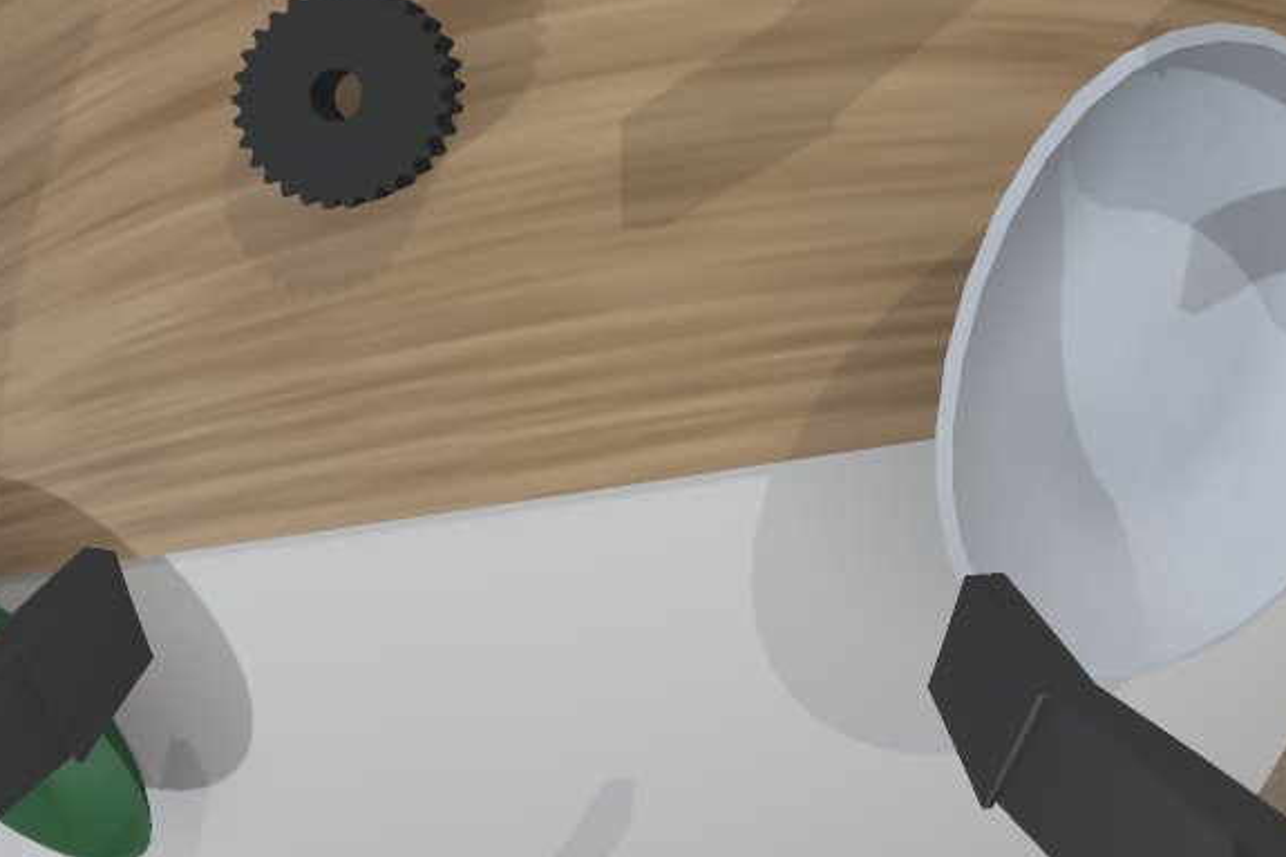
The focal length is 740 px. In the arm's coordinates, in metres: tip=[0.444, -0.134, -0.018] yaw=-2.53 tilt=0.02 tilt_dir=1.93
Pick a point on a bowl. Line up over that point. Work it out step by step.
Bowl: pixel (1143, 356)
Where the gripper would land: (553, 429)
Gap right in the picture ≈ 0.122 m
Gap up in the picture ≈ 0.024 m
Picture right, in the arm's axes = (cos(yaw), sin(yaw)) = (cos(-2.53), sin(-2.53)) = (-0.819, -0.574)
Picture up, in the arm's axes = (-sin(yaw), cos(yaw)) = (0.574, -0.819)
Move = gap right * picture right + gap up * picture up = 0.122 * (-0.819, -0.574) + 0.024 * (0.574, -0.819) = (-0.086, -0.090) m
Goal = tip + move = (0.444, -0.134) + (-0.086, -0.090) = (0.358, -0.224) m
Length of the move = sqrt((-0.086)^2 + (-0.090)^2) = 0.124 m
Lined up before moving (within 0.02 m)? 0.124 >= 0.02, so no
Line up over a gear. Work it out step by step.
Gear: pixel (309, 81)
Where the gripper would land: (553, 429)
Gap right in the picture ≈ -0.038 m
Gap up in the picture ≈ 0.066 m
Picture right, in the arm's axes = (cos(yaw), sin(yaw)) = (cos(-2.53), sin(-2.53)) = (-0.819, -0.574)
Picture up, in the arm's axes = (-sin(yaw), cos(yaw)) = (0.574, -0.819)
Move = gap right * picture right + gap up * picture up = -0.038 * (-0.819, -0.574) + 0.066 * (0.574, -0.819) = (0.069, -0.032) m
Goal = tip + move = (0.444, -0.134) + (0.069, -0.032) = (0.513, -0.166) m
Length of the move = sqrt(0.069^2 + (-0.032)^2) = 0.076 m
Lined up before moving (within 0.02 m)? 0.076 >= 0.02, so no
